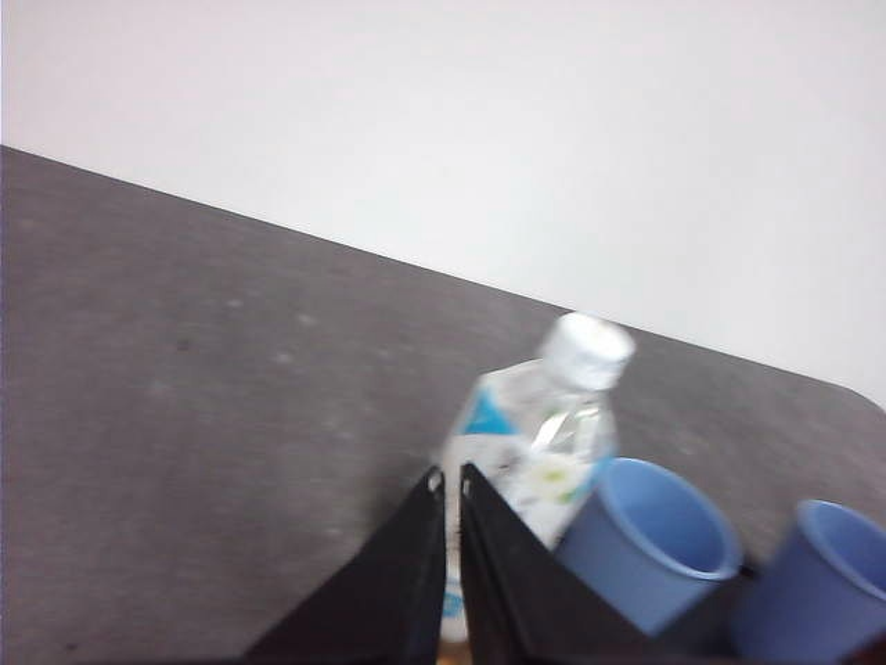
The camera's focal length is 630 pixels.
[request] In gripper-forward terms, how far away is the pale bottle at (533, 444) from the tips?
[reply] 11.3cm
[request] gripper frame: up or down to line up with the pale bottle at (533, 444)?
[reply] down
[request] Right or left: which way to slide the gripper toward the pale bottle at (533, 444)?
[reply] right
